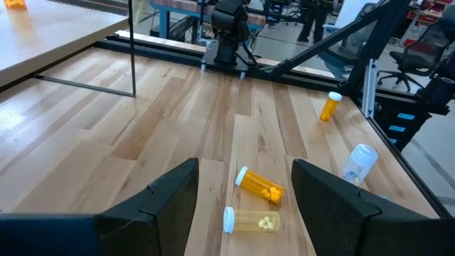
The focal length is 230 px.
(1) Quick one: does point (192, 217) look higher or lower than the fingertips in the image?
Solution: Lower.
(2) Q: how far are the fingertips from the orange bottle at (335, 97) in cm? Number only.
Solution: 42.3
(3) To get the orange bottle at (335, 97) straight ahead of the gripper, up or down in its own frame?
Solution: down
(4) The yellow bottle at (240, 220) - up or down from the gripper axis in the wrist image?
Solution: down
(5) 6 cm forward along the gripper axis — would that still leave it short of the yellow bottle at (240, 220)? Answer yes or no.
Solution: Yes.
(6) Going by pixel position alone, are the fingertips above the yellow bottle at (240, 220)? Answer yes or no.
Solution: Yes.
